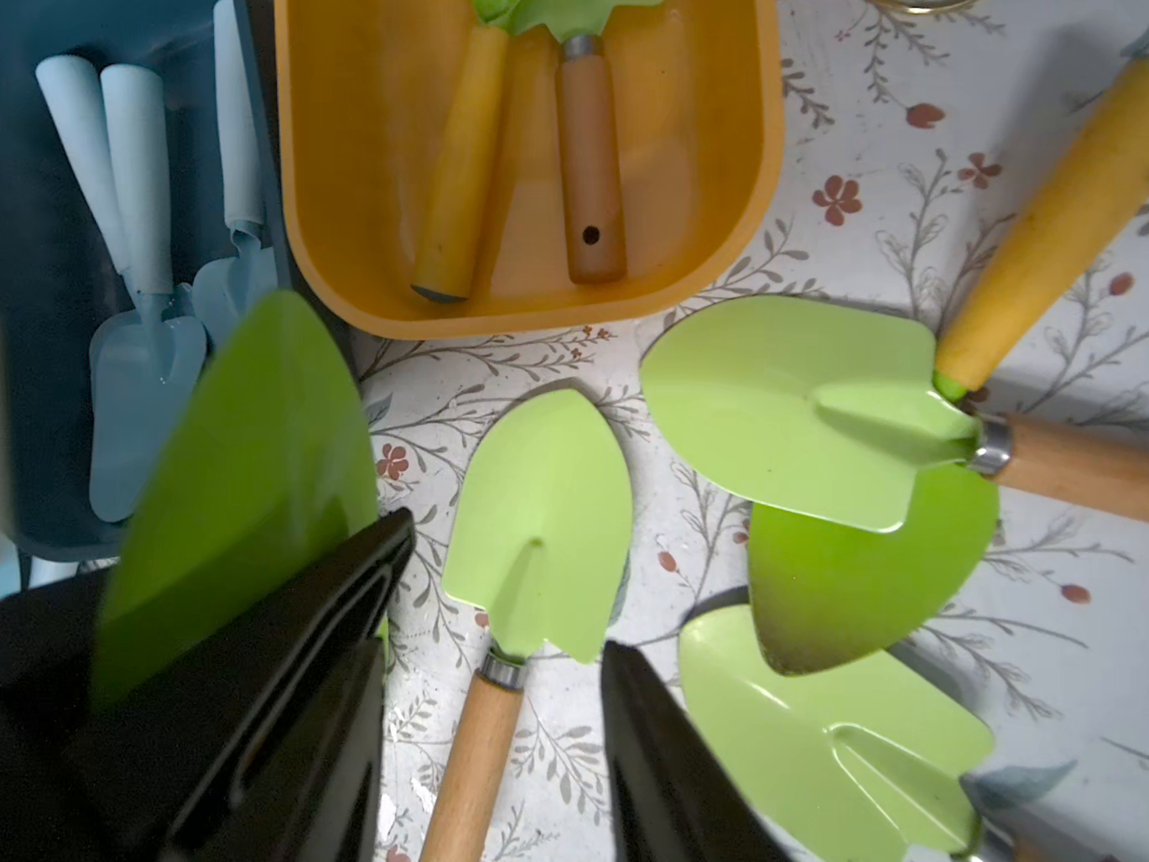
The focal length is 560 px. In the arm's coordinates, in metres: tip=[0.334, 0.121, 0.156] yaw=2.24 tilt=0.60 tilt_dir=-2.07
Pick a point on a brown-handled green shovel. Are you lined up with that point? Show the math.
Brown-handled green shovel: at (538, 525)
Going straight down, the gripper lands at: (593, 518)
Offset right in the image ~ -0.024 m
Offset up in the image ~ -0.006 m
Image right, in the arm's axes = (cos(yaw), sin(yaw)) = (cos(2.24), sin(2.24)) = (-0.620, 0.784)
Image up, in the arm's axes = (-sin(yaw), cos(yaw)) = (-0.784, -0.620)
Move = offset right * image right + offset up * image up = -0.024 * (-0.620, 0.784) + (-0.006) * (-0.784, -0.620) = (0.020, -0.015) m
Goal = tip + move = (0.334, 0.121) + (0.020, -0.015) = (0.354, 0.106) m
Length of the move = sqrt(0.020**2 + (-0.015)**2) = 0.025 m
Lined up (within 0.02 m)? 0.025 >= 0.02, so no
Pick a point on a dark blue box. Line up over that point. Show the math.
Dark blue box: at (6, 124)
Going straight down, the gripper lands at: (593, 518)
Offset right in the image ~ -0.277 m
Offset up in the image ~ 0.168 m
Image right, in the arm's axes = (cos(yaw), sin(yaw)) = (cos(2.24), sin(2.24)) = (-0.620, 0.784)
Image up, in the arm's axes = (-sin(yaw), cos(yaw)) = (-0.784, -0.620)
Move = offset right * image right + offset up * image up = -0.277 * (-0.620, 0.784) + 0.168 * (-0.784, -0.620) = (0.040, -0.321) m
Goal = tip + move = (0.334, 0.121) + (0.040, -0.321) = (0.374, -0.200) m
Length of the move = sqrt(0.040**2 + (-0.321)**2) = 0.323 m
Lined up already (within 0.02 m)? 0.323 >= 0.02, so no
